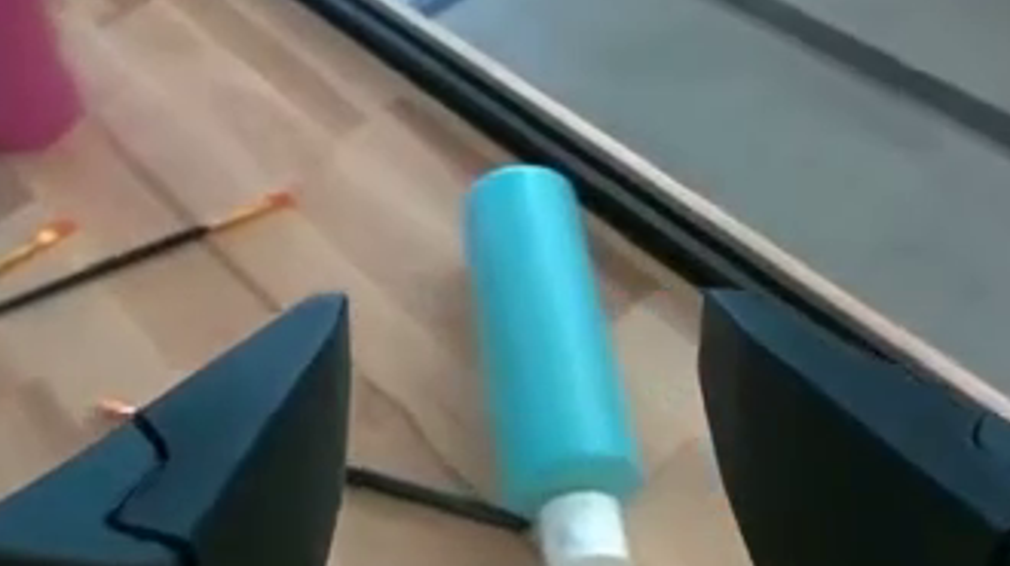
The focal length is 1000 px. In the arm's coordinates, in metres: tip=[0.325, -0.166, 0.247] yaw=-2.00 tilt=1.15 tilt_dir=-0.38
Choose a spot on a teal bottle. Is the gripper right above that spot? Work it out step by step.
Teal bottle: at (546, 350)
Spot straight below the gripper: below the picture
Error right in the picture ≈ -0.004 m
Error up in the picture ≈ 0.142 m
Picture right, in the arm's axes = (cos(yaw), sin(yaw)) = (cos(-2.00), sin(-2.00)) = (-0.416, -0.909)
Picture up, in the arm's axes = (-sin(yaw), cos(yaw)) = (0.909, -0.416)
Move = error right × picture right + error up × picture up = -0.004 × (-0.416, -0.909) + 0.142 × (0.909, -0.416) = (0.131, -0.055) m
Goal = tip + move = (0.325, -0.166) + (0.131, -0.055) = (0.456, -0.221) m
Length of the move = √(0.131² + (-0.055)²) = 0.142 m
Lined up (within 0.02 m)? 0.142 ≥ 0.02, so no
